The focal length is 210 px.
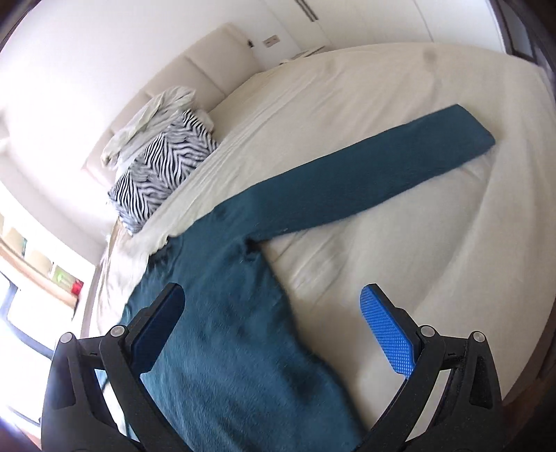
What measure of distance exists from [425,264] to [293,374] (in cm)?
17.8

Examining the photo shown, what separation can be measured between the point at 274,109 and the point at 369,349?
732 mm

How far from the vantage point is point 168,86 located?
1.37m

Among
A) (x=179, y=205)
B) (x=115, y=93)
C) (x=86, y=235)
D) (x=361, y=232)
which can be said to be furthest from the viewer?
(x=86, y=235)

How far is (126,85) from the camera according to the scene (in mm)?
1273

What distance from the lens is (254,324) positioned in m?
0.25

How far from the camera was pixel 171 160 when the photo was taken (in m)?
0.80

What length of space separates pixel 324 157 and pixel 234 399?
392mm

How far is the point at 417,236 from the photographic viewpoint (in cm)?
19.8

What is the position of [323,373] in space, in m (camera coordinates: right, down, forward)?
(0.051, 0.146, 0.170)

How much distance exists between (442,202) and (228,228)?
35.6cm

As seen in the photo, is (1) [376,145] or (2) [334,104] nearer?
(1) [376,145]

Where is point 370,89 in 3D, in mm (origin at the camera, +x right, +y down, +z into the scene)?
(238, -319, 400)

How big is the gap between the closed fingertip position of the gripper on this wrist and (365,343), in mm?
128

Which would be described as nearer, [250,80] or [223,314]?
[223,314]

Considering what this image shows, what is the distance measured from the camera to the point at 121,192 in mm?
830

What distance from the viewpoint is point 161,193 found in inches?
32.42

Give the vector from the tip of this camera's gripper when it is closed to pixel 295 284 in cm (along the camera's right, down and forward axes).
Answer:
(3.0, 3.9, 13.4)

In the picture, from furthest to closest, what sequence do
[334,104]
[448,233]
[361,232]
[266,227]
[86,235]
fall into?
[86,235]
[334,104]
[266,227]
[361,232]
[448,233]

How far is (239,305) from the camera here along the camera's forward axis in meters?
0.28

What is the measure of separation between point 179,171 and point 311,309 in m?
0.78

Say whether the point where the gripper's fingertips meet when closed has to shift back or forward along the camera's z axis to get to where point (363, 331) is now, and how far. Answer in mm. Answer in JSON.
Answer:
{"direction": "forward", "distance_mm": 52}

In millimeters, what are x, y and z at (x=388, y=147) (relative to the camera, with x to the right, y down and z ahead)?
(179, -117, 279)

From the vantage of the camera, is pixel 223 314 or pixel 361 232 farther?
pixel 223 314

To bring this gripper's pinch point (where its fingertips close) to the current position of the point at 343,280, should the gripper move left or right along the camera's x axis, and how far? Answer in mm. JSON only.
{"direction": "right", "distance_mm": 81}

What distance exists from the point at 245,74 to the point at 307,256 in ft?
6.17

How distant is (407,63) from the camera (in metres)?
0.37
